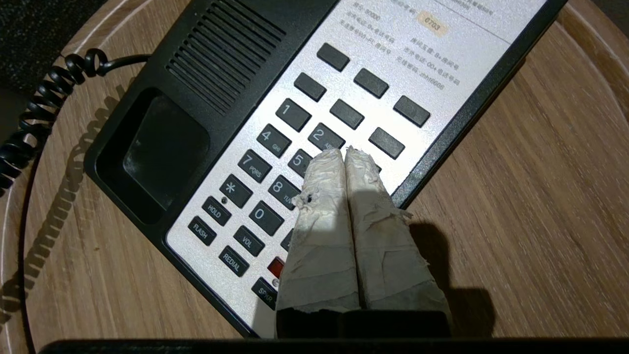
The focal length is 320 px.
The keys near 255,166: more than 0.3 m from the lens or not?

No

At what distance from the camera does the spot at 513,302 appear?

About 0.161 m

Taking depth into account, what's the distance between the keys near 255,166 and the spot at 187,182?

About 0.047 m

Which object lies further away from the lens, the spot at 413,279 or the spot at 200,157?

The spot at 200,157

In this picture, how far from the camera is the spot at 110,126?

About 0.174 m

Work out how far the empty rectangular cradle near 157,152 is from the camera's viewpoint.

About 0.176 m

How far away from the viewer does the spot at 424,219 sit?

About 0.174 m

